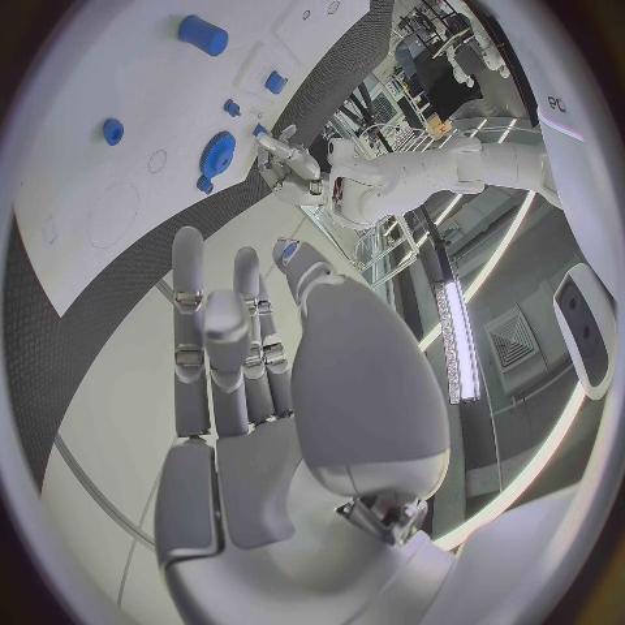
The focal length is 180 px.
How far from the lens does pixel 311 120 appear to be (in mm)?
406

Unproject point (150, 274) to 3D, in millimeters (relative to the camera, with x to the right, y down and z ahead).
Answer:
(-288, -58, 248)

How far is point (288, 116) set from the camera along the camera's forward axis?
29.4 centimetres

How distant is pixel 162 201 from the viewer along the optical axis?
168mm

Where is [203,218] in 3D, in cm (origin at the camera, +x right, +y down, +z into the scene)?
(-22.5, -16.7, 32.7)

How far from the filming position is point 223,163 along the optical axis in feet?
0.685

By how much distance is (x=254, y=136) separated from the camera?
25.1 centimetres

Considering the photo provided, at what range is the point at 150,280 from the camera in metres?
0.260

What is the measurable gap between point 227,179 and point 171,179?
6.32 inches

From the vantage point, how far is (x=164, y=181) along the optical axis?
5.89 inches

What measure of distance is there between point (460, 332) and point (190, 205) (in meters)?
0.820

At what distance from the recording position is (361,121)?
58.2cm

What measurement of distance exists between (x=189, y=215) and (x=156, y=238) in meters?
0.077

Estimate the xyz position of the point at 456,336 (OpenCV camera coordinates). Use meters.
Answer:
(0.543, 0.068, 0.500)

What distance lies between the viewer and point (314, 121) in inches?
16.70
